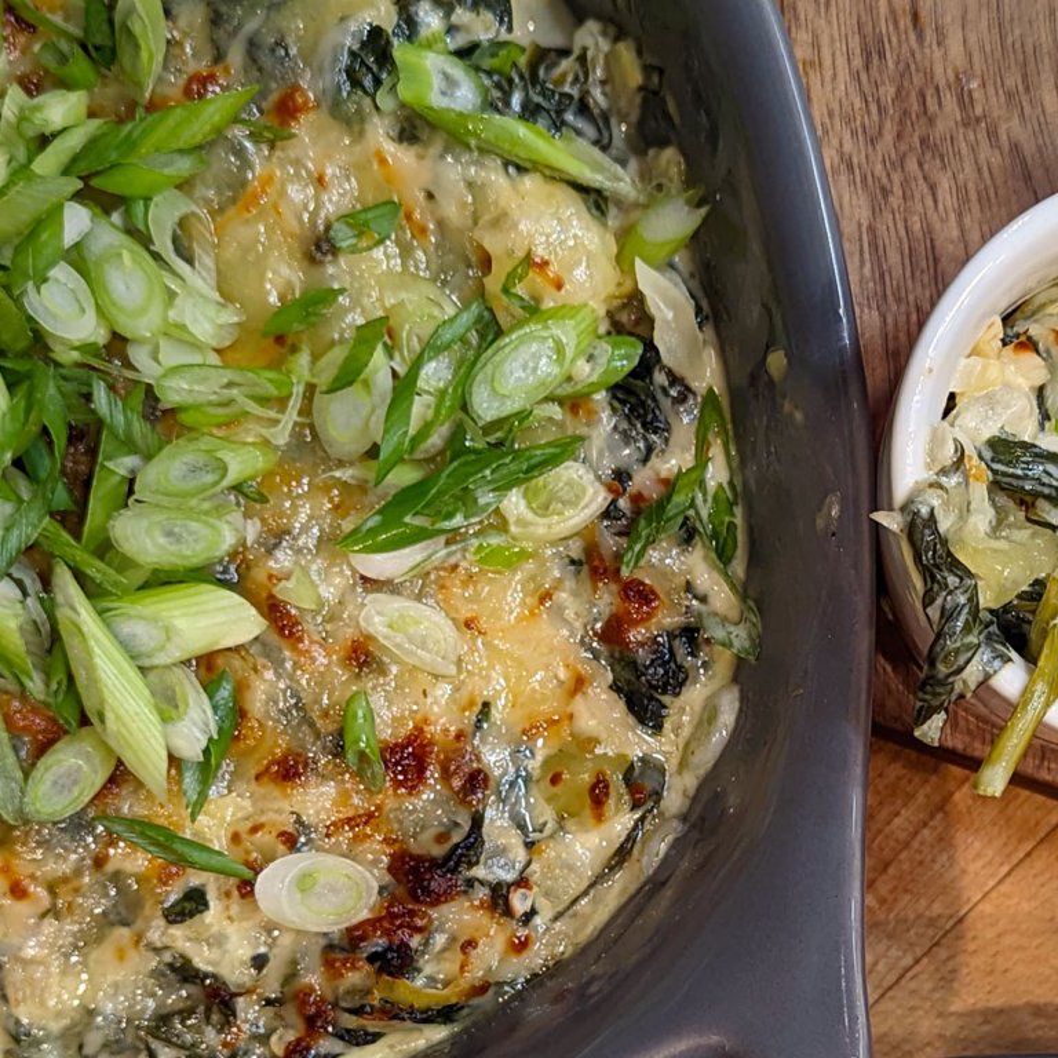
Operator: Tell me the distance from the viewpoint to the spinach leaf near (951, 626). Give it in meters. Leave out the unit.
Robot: 0.328
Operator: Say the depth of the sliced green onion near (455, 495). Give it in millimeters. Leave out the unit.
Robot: 318
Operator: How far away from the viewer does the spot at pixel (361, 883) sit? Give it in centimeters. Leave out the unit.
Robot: 32.8
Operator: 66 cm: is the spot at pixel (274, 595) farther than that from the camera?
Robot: Nope
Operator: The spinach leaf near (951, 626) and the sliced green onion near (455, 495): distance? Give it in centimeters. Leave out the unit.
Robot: 8.7
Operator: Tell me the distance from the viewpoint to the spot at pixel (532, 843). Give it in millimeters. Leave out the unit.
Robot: 338
